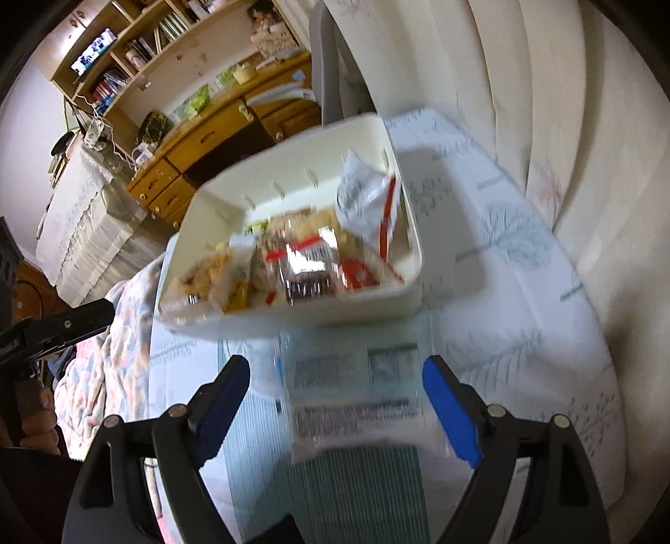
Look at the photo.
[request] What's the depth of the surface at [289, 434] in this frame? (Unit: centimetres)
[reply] Estimated at 19.4 cm.
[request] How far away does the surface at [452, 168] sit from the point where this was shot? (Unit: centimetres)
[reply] Roughly 29.4 cm.
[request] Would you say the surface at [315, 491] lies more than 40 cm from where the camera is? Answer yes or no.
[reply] no
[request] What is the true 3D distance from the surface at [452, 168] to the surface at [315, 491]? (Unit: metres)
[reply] Roughly 0.419 m in a straight line.
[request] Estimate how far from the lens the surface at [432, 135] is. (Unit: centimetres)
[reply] 33.4 cm, roughly.
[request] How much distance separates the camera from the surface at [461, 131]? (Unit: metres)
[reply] Depth: 0.316 m.
